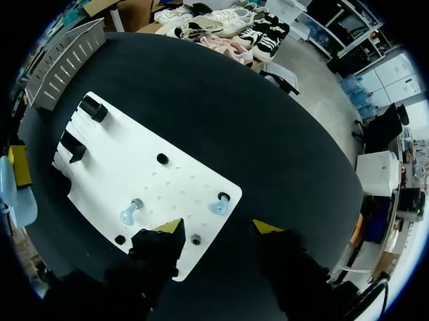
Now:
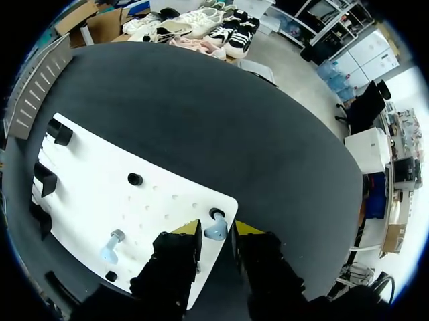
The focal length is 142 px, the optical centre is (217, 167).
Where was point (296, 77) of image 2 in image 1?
[320, 87]
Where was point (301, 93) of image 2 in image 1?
[323, 103]
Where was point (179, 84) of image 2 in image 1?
[208, 85]
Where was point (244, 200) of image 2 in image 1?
[249, 191]
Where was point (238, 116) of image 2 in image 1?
[254, 120]
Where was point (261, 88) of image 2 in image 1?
[279, 98]
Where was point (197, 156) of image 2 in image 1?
[215, 149]
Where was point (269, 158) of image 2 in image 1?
[275, 160]
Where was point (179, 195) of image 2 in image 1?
[197, 177]
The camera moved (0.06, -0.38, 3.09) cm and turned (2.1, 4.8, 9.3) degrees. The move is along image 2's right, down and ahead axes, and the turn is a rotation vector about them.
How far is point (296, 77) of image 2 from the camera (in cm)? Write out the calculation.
Same point in image 1: (320, 87)
Lens distortion: too large to triangulate
Estimated depth ≈ 135.2 cm
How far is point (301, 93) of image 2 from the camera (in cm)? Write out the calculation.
Same point in image 1: (323, 103)
Lens distortion: too large to triangulate
Estimated depth ≈ 131.0 cm
